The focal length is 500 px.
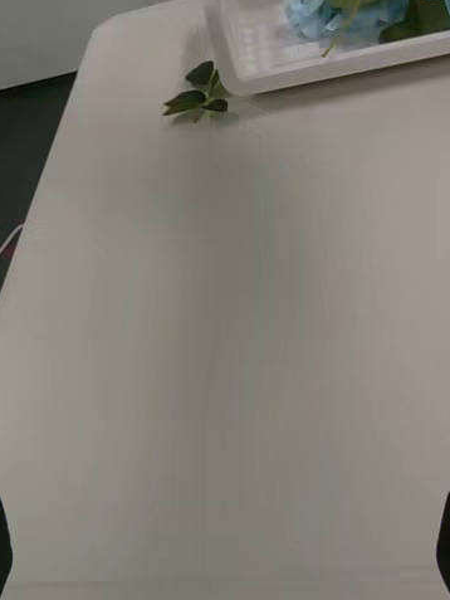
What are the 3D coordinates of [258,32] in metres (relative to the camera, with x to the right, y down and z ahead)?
(0.048, -0.381, 0.674)

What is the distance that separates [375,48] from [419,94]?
0.07 meters

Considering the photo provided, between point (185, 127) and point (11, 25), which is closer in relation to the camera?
point (185, 127)

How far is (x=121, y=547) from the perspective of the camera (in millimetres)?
322

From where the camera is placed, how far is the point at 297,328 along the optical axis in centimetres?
38.8

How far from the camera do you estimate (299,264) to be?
42.5 centimetres

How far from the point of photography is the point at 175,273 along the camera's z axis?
45.1 centimetres

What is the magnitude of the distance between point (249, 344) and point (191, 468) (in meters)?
0.10

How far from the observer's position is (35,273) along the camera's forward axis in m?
0.49

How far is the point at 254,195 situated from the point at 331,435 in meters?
0.25

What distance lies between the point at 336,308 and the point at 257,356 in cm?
7.3

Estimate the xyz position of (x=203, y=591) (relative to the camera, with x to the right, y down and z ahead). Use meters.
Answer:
(-0.013, 0.169, 0.298)

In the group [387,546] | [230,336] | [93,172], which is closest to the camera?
[387,546]

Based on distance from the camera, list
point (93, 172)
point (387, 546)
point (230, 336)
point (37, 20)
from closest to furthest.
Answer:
point (387, 546), point (230, 336), point (93, 172), point (37, 20)

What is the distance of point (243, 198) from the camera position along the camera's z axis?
1.606 ft

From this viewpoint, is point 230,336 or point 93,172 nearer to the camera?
point 230,336

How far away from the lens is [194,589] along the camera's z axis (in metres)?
0.30

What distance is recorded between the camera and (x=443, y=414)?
32.7 cm

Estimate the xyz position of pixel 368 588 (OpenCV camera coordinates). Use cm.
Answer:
(7.8, 15.7, 28.2)

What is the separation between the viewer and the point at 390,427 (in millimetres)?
330

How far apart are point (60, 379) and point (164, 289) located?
4.51 inches

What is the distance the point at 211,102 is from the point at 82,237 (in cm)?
23.8

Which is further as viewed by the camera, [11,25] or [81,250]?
[11,25]
